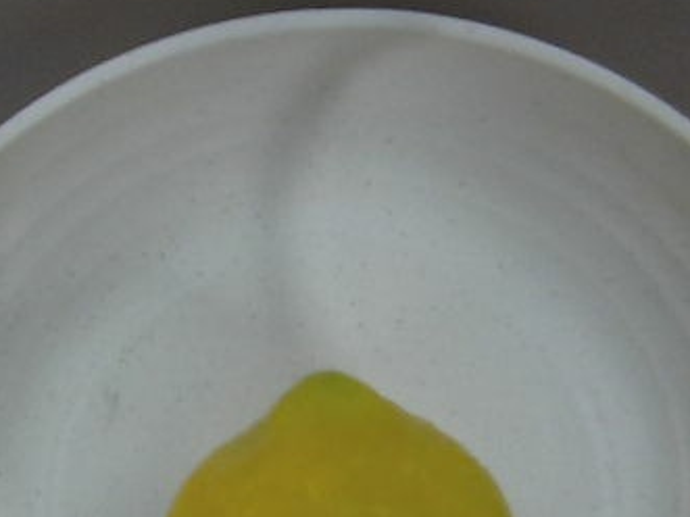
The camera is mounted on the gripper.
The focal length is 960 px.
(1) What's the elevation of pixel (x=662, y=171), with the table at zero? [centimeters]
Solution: 1.9 centimetres
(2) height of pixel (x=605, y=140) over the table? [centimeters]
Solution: 1.7 centimetres
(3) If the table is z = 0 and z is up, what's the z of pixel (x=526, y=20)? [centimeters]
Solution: 0.0 centimetres
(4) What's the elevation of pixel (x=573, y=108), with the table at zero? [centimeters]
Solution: 1.8 centimetres
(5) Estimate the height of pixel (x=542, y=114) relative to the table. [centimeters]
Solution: 1.5 centimetres
